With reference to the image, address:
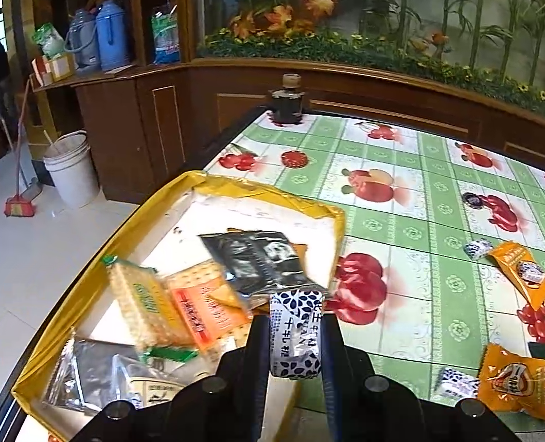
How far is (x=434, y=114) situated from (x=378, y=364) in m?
1.18

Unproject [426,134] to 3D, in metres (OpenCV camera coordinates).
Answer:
(0.303, -0.176, 0.563)

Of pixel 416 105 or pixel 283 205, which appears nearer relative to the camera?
pixel 283 205

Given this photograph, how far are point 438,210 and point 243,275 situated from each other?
0.29 meters

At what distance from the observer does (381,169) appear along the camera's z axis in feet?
1.50

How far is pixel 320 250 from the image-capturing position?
12.51 inches

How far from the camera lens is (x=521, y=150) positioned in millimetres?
1041

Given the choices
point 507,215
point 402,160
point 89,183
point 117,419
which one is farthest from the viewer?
point 89,183

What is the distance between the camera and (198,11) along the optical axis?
116.2cm

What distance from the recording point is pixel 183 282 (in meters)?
0.26

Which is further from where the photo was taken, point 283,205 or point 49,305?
point 49,305

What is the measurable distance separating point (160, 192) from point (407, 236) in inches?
10.85

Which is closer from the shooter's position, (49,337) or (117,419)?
(117,419)

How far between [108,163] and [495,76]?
1904 millimetres

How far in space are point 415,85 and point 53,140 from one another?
2025 millimetres

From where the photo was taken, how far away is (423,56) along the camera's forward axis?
104.5 cm

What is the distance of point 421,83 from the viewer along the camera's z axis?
3.440 ft

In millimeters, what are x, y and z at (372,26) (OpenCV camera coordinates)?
(380, -784, 1051)

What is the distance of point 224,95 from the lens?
4.318 feet

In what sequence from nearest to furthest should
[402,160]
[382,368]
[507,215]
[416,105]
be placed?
[382,368], [507,215], [402,160], [416,105]

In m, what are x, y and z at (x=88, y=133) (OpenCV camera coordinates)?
(-0.982, -0.476, 1.447)

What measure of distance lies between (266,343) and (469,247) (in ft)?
0.99

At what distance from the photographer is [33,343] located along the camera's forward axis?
0.22 metres
